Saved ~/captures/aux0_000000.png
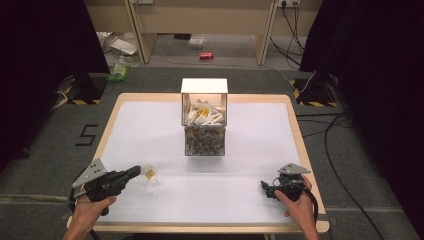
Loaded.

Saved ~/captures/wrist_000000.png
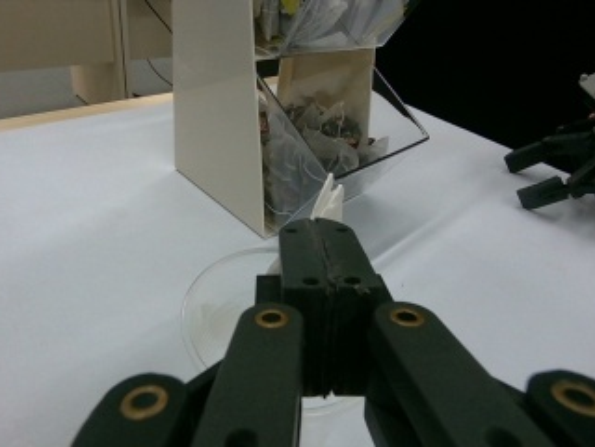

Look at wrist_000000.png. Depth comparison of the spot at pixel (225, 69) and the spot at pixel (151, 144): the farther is the spot at pixel (151, 144).
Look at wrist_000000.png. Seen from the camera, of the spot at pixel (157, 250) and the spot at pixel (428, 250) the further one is the spot at pixel (428, 250).
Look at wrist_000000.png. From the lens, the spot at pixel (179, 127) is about 13 inches away.
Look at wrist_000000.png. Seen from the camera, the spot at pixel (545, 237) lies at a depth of 15 inches.
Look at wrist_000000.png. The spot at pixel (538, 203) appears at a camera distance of 16 inches.
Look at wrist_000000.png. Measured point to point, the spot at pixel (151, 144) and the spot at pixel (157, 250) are 6 inches apart.
